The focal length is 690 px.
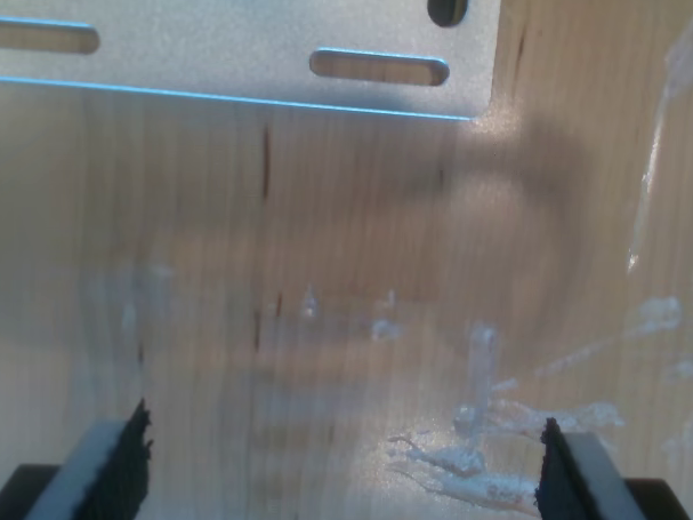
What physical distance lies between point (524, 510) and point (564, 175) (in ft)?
0.299

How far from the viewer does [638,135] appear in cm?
17.2

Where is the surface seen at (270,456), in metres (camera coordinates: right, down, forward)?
(-0.020, 0.051, 0.182)

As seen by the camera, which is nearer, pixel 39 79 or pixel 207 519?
pixel 39 79

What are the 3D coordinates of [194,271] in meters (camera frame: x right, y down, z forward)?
(-0.037, 0.003, 0.170)

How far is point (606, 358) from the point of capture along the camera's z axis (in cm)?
18.4

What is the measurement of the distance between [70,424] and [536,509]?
12.5 centimetres

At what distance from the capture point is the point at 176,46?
15.6 centimetres

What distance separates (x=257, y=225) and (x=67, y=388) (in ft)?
0.205

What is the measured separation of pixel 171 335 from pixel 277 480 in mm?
48

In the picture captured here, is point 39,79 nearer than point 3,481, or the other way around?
point 39,79

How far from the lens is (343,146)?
16.7 cm

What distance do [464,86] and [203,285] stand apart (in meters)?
0.078

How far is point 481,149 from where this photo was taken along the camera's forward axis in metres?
0.170

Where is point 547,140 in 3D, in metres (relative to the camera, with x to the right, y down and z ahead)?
(0.049, -0.029, 0.171)

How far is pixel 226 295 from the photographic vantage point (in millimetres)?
172

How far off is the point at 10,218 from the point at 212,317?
5.2cm

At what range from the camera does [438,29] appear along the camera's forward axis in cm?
15.9

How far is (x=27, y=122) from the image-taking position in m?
0.161

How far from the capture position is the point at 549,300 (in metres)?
0.179
